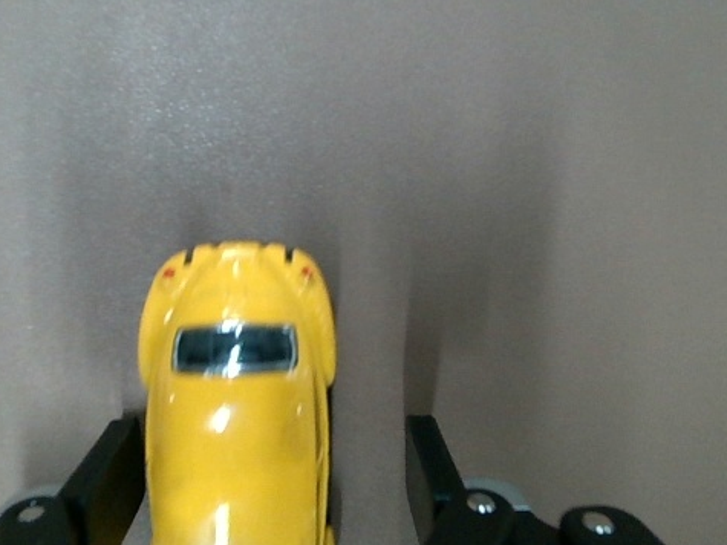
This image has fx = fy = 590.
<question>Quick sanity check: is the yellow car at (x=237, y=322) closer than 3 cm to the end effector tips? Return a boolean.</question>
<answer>false</answer>
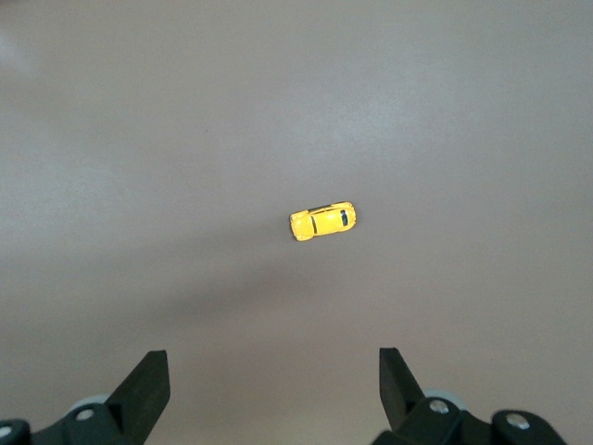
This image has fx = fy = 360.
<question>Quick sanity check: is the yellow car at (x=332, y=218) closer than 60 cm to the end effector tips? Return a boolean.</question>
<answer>true</answer>
